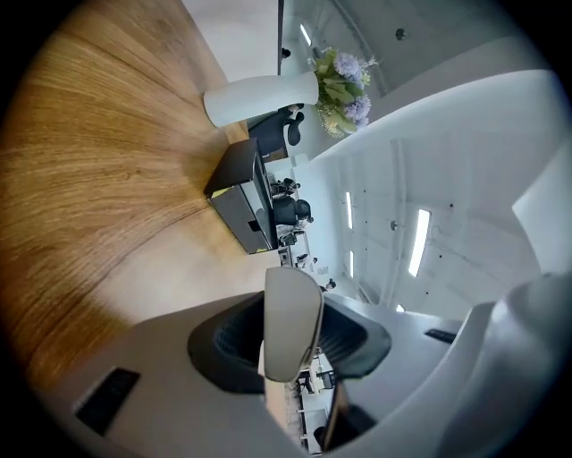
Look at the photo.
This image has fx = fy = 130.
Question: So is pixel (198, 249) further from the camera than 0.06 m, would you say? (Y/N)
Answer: Y

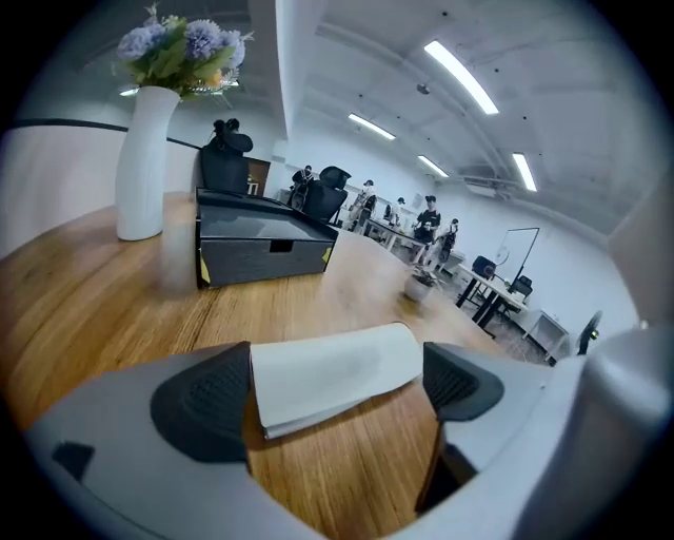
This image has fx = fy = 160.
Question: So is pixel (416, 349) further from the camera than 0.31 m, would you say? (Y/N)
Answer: N

